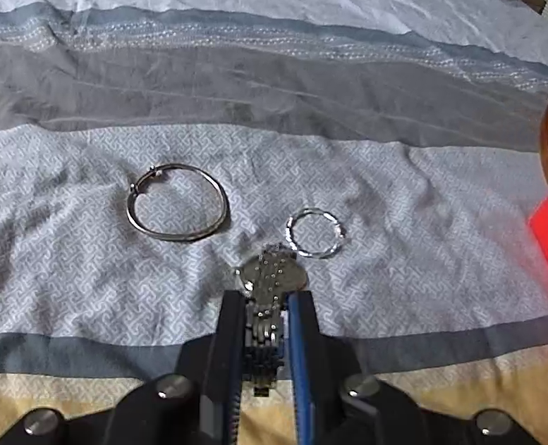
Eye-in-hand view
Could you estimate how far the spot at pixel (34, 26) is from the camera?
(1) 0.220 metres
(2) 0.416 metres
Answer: (2) 0.416 metres
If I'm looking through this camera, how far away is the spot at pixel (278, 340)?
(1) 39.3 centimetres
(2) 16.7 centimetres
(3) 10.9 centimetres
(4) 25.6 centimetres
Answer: (3) 10.9 centimetres
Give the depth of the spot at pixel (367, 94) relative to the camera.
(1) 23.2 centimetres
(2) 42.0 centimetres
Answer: (2) 42.0 centimetres
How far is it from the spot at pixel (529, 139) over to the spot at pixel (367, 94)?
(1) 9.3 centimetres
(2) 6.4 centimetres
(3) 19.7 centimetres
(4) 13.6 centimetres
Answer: (3) 19.7 centimetres
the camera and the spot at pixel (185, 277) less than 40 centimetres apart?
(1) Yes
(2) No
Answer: (1) Yes
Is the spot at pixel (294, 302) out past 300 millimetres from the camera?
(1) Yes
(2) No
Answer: (2) No
